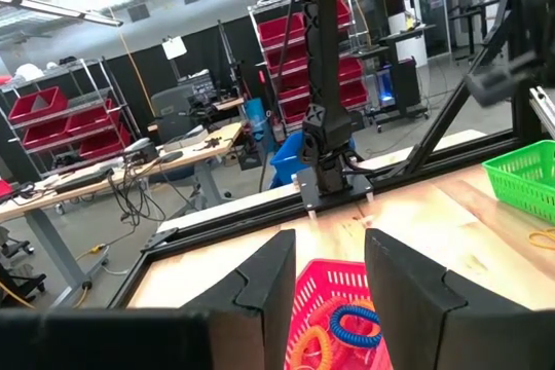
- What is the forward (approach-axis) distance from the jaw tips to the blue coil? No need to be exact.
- ~5 inches.
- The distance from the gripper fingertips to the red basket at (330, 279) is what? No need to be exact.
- ~11 inches.
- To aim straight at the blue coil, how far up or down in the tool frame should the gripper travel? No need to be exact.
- Down by 7 inches.
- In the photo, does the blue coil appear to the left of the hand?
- No.
